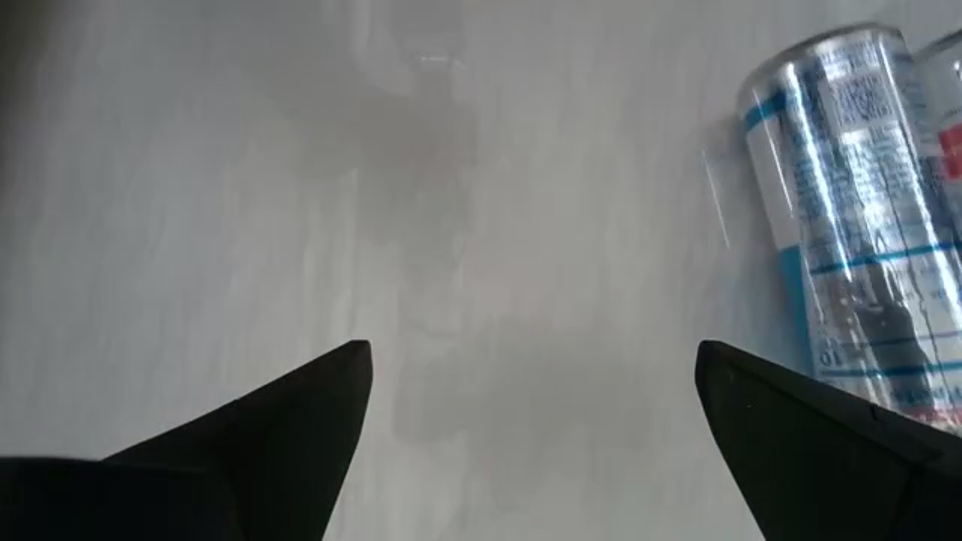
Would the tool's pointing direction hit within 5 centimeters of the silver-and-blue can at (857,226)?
No

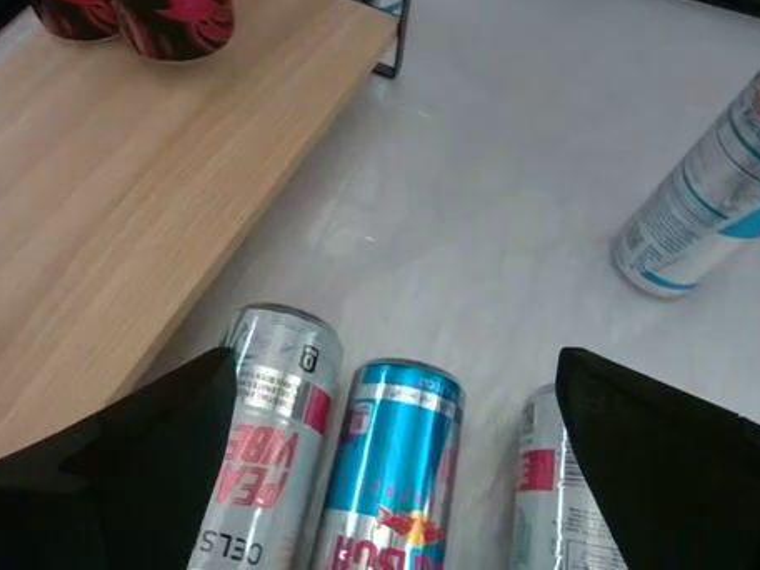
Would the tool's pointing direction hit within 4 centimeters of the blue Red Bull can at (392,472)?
No

